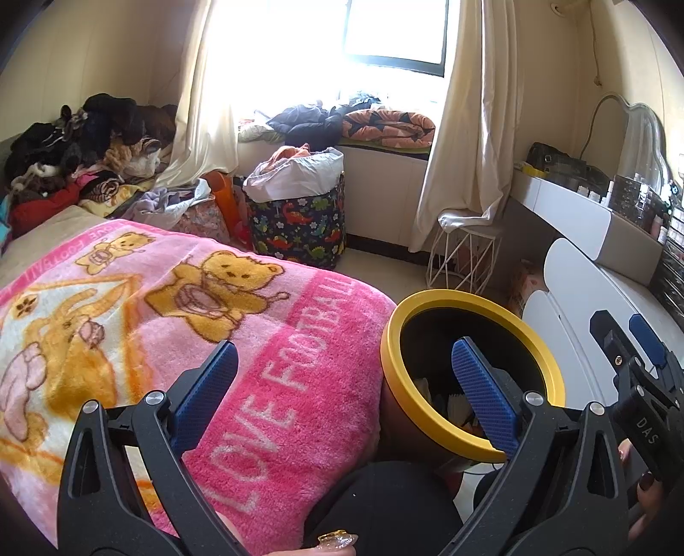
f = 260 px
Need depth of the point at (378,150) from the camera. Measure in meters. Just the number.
1.400
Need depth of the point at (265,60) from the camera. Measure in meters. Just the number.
1.652
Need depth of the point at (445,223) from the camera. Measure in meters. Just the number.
1.187
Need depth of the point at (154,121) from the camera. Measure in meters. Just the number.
1.240
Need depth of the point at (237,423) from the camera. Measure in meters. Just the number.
0.207
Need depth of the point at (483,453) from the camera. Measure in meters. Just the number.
0.165
